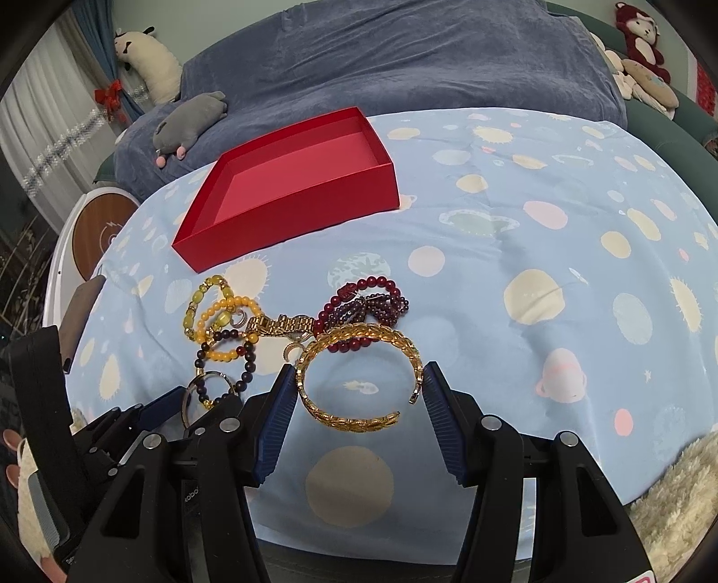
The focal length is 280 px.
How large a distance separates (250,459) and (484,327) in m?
0.158

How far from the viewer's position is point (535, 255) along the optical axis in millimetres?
188

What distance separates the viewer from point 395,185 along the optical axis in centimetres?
23.9

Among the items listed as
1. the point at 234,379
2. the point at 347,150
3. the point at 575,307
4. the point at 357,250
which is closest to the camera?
the point at 575,307

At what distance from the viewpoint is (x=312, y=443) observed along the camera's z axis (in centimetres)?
15.6

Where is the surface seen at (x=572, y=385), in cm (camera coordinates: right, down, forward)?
(12.1, 4.8, 12.0)

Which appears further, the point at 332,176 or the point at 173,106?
the point at 173,106

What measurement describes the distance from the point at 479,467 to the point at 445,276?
0.157 metres

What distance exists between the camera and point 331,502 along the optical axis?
0.131 m

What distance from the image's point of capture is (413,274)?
8.27 inches

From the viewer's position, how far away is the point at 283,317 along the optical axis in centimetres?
20.6

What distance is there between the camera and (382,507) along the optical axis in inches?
4.88

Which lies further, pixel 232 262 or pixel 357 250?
pixel 232 262

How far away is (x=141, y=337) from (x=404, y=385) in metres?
0.296

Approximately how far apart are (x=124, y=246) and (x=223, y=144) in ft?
2.101

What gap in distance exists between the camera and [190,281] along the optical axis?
27.9 centimetres

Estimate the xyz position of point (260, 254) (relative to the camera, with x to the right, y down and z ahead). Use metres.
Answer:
(-0.101, -0.048, 0.268)

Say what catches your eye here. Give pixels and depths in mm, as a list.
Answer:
- woven gold cuff [359,376]: 175 mm
